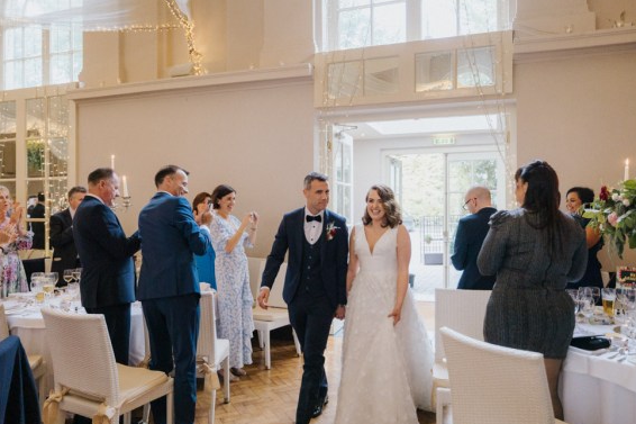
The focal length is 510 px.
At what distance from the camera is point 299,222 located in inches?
132

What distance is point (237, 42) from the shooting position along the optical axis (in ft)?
20.9

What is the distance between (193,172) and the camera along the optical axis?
6367mm

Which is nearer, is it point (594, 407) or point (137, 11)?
point (594, 407)

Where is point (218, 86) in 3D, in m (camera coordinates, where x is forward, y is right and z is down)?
(6.23, -1.22, -1.54)

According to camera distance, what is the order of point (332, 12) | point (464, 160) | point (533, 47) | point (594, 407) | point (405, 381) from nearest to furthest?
point (594, 407) → point (405, 381) → point (533, 47) → point (332, 12) → point (464, 160)

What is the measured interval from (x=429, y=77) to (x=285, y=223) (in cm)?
283

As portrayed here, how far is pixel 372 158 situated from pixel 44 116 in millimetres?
5446

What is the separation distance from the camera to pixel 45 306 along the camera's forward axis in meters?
3.57

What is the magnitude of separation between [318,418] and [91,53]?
19.5 feet

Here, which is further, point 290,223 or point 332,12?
point 332,12

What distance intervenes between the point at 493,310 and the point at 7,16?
234 inches

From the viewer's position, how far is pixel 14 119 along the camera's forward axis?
7.60 meters

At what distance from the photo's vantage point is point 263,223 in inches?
235

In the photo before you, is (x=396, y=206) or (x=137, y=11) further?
(x=137, y=11)

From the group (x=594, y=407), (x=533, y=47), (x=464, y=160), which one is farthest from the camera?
(x=464, y=160)

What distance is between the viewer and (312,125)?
5.77 metres

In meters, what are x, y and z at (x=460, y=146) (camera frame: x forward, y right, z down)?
(8.60, 2.40, -1.10)

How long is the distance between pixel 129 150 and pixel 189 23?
1.83 m

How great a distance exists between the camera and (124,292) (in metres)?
3.21

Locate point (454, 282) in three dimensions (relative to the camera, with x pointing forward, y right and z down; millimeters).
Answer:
(9240, 2485, 1289)

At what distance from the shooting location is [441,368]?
3221 mm

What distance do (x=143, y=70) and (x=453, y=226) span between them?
5.44 m
